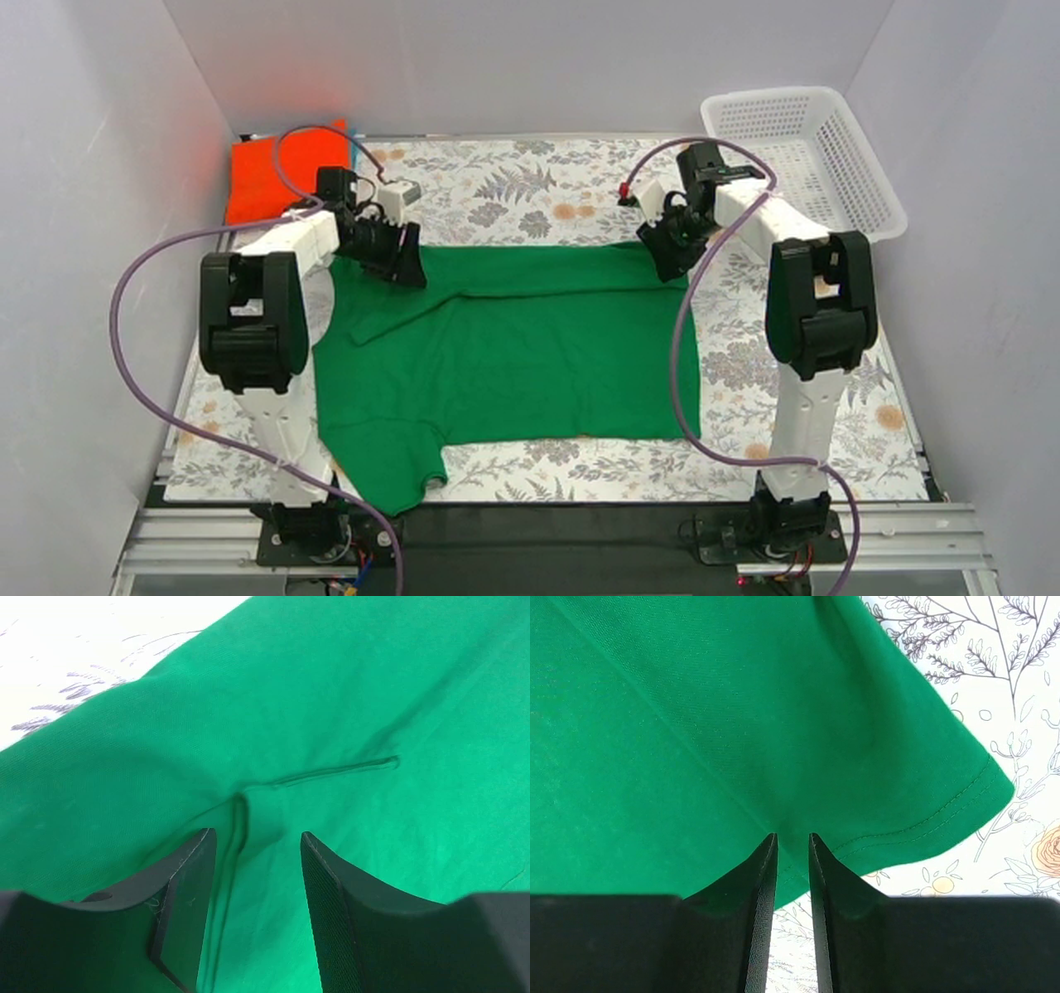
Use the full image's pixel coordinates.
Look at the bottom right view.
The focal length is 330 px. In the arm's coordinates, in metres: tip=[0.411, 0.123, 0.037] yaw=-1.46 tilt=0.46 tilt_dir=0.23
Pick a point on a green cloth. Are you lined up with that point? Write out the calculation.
Green cloth: at (695, 720)
Spot straight below the gripper: (795, 818)
Error right in the image ≈ -0.047 m
Error up in the image ≈ 0.050 m
Image right, in the arm's axes = (cos(yaw), sin(yaw)) = (cos(-1.46), sin(-1.46)) = (0.111, -0.994)
Image up, in the arm's axes = (-sin(yaw), cos(yaw)) = (0.994, 0.111)
Move = error right × image right + error up × image up = -0.047 × (0.111, -0.994) + 0.050 × (0.994, 0.111) = (0.044, 0.052) m
New position = tip + move = (0.411, 0.123) + (0.044, 0.052) = (0.455, 0.175) m
Length of the move = √(0.044² + 0.052²) = 0.068 m
Lined up (within 0.02 m)? 0.068 ≥ 0.02, so no
